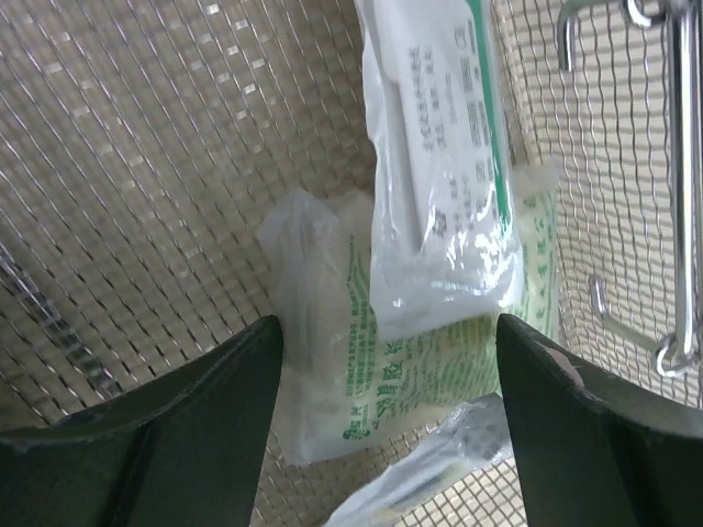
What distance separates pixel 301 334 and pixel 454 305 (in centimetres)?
4.4

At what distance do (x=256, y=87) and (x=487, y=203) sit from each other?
0.239ft

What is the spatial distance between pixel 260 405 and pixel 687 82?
0.428 feet

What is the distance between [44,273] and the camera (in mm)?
132

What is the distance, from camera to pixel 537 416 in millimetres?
101

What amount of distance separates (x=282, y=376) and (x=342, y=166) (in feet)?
0.219

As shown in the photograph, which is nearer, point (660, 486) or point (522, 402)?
point (660, 486)

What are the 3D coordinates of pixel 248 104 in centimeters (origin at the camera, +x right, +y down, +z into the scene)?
(-2.8, -4.4, 13.5)

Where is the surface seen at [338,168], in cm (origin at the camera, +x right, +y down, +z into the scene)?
(-0.4, -3.0, 14.9)

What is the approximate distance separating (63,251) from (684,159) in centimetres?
16.3

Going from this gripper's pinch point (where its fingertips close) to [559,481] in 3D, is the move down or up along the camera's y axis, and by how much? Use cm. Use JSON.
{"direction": "down", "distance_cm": 2.3}

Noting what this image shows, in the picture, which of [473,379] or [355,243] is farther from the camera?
[473,379]

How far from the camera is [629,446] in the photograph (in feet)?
0.201

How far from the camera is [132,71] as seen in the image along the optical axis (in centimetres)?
12.4

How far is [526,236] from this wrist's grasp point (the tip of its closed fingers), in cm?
5.3

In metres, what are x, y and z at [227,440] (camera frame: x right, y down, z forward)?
(-0.025, 0.037, 0.101)

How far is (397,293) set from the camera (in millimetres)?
127

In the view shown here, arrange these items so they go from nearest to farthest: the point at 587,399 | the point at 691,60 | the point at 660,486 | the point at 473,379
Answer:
the point at 660,486 < the point at 587,399 < the point at 691,60 < the point at 473,379

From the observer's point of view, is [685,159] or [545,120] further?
[545,120]

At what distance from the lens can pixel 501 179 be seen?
0.452ft

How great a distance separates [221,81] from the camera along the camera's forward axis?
0.131m

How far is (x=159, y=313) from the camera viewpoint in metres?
0.145

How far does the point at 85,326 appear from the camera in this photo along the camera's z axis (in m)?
0.139

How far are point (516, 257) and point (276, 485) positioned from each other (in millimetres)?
121

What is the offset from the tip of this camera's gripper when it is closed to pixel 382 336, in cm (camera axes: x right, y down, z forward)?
(-0.2, 0.1, -1.7)

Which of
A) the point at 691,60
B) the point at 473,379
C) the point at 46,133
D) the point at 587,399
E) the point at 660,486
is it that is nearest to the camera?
the point at 660,486

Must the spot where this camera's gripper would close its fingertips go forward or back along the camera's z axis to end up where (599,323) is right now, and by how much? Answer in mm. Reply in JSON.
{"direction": "forward", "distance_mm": 35}
